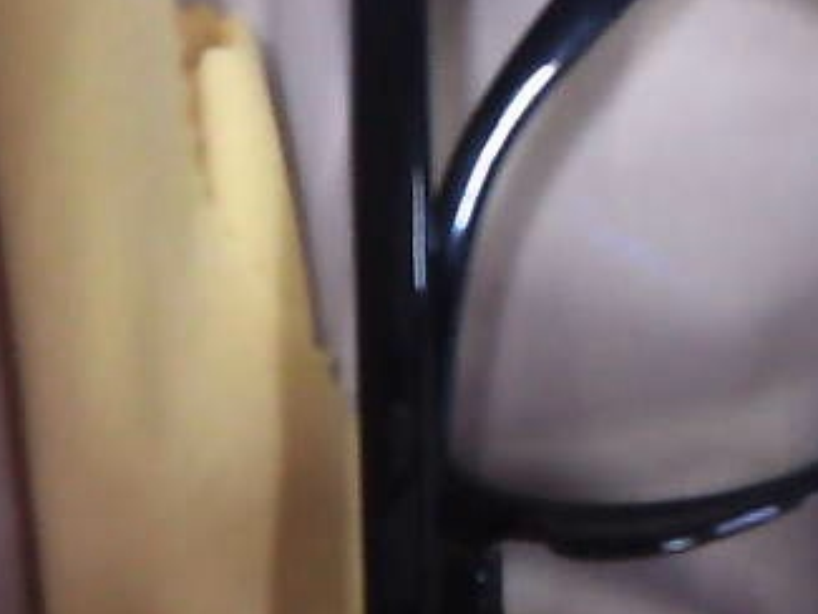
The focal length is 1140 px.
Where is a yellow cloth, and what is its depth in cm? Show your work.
Pixel: (187, 424)
Opposite edges: (17, 357), (309, 320)
Size in the image = sqrt((309 - 17)^2 + (357 - 320)^2) = 294 px
Actual size ≈ 2.7 cm
Distance = focal length * actual size / size in the image = 1140 * 2.7 / 294 = 10.5 cm
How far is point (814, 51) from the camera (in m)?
0.109
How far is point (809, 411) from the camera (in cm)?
11.3
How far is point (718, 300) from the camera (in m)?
0.113
